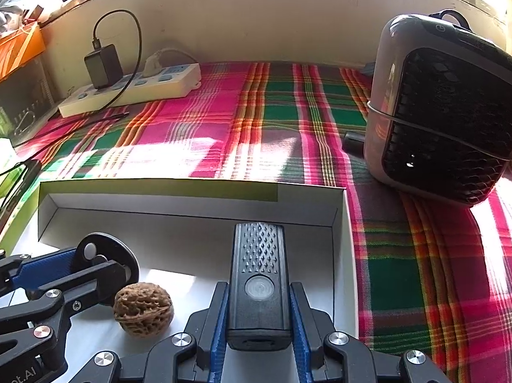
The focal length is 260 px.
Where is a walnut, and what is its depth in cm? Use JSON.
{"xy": [143, 308], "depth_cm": 11.1}
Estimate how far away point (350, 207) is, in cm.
17.3
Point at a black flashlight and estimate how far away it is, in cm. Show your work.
Pixel: (258, 279)
Endpoints: (230, 286), (288, 286)
Span in the image = 288 - 230 = 58 px
Actual span ≈ 2.5 cm
Depth = focal length · actual span / span in the image = 260 · 2.5 / 58 = 11.2 cm
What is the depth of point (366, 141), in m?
0.173
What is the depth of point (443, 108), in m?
0.112
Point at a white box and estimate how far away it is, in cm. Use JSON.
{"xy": [191, 212], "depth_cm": 16.7}
